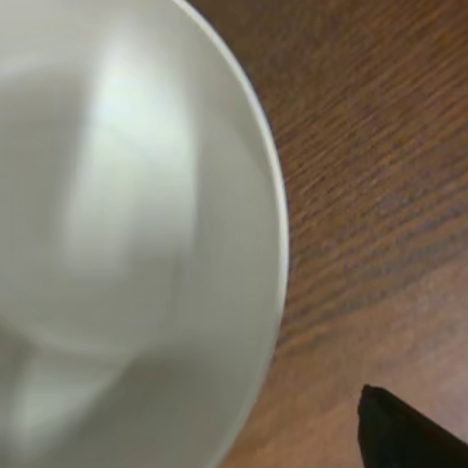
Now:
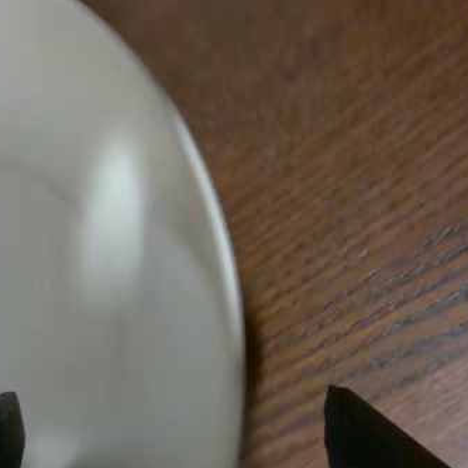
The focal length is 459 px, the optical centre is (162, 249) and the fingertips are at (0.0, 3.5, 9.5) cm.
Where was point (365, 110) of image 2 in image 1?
[377, 69]
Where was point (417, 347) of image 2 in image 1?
[416, 255]
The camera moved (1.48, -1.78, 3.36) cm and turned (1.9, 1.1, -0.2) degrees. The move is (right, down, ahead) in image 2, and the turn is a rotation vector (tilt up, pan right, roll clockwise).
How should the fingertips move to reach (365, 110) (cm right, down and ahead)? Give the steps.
Match in image 1: (377, 69)
Lens distortion: small, but there's too little parallax to triangulate reliably
Depth: about 12.2 cm
Right of the camera = (x - centre x) * depth / focal length = (365 - 162) * 12.2 / 459 = 5.4 cm
Down from the camera = (y - centre y) * depth / focal length = (110 - 249) * 12.2 / 459 = -3.7 cm
Offset = (right, down, depth) - fingertips = (5.4, -3.7, 12.2) - (0.0, 3.5, 9.5) = (5.4, -7.2, 2.7) cm
Would closing now pinch that exact spot? no
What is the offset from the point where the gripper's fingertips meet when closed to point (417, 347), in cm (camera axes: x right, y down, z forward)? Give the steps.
Match in image 1: (416, 255)
Lens distortion: small
With the camera's turn undone = (416, 255) rotated by (-1.9, -1.1, 0.2) degrees = (405, 271)
Disparity in y = 271 - 347 = -76 px
Pixels from centre = 271 - 249 = 22 px
Depth = (focal length * move down - pixels from centre * move ahead) / disparity = (459 * (-1.78) - 22 * 3.36) / (-76) = (-817.02 - 73.92) / (-76) = -890.94 / (-76) = 11.7 cm
Right of the camera = (x - centre x) * depth / focal length = (417 - 162) * 11.7 / 459 = 6.5 cm
Down from the camera = (y - centre y) * depth / focal length = (347 - 249) * 11.7 / 459 = 2.5 cm
Offset = (right, down, depth) - fingertips = (6.5, 2.5, 11.7) - (0.0, 3.5, 9.5) = (6.5, -1.0, 2.2) cm
Would closing now pinch that exact spot? no
